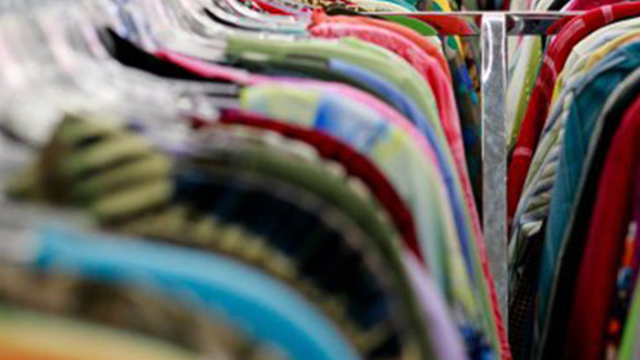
(1) Determine whether the metal support pole at pixel (494, 150) is wider than 0.05 m. Reply YES or NO.
Solution: NO
(2) Give me the depth of the shirt at pixel (573, 150). Reply in plain English.
Solution: In camera coordinates, the shirt at pixel (573, 150) has a depth of 2.15 m.
(3) Estimate depth: the pink shirt at pixel (414, 61). Reply in plain English.
Solution: The z-distance from the camera to the pink shirt at pixel (414, 61) is 2.18 m.
(4) How far does the red shirt at pixel (558, 63) lie from the point of view of this shot? Reply in plain English.
Solution: Relative to the camera, the red shirt at pixel (558, 63) sits at a depth of 2.47 m.
(5) Straight-line distance, the pink shirt at pixel (414, 61) to the red shirt at pixel (558, 63)? Reply in plain English.
Solution: The distance separating the pink shirt at pixel (414, 61) and the red shirt at pixel (558, 63) is roughly 0.33 m.
